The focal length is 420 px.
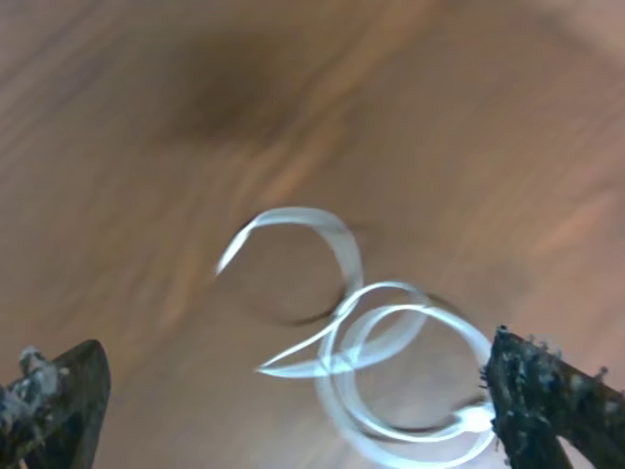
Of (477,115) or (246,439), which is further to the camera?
(477,115)

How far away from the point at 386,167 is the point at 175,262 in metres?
0.18

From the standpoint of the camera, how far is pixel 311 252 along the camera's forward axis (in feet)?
1.06

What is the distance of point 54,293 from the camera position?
0.33 meters

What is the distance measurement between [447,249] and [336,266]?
3.28 inches

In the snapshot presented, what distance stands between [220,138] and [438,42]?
0.19 meters

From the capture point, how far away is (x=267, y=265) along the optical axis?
0.32 m

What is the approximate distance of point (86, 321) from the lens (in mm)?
321

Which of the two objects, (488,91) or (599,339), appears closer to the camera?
(599,339)

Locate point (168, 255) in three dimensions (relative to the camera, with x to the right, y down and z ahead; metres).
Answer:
(-0.114, 0.017, 0.328)

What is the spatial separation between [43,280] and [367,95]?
0.987ft

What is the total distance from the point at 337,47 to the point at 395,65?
0.162ft

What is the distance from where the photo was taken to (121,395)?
312 mm

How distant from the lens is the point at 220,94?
348 millimetres

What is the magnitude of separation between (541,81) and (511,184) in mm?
88

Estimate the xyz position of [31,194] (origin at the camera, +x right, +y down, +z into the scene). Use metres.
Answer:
(-0.235, -0.033, 0.338)

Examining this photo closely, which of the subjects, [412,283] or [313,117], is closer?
[412,283]

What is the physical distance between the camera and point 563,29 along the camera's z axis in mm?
344

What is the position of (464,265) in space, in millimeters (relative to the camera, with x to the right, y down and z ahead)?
(112, 23, 320)

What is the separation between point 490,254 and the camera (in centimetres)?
32.1

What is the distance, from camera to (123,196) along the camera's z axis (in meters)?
0.34
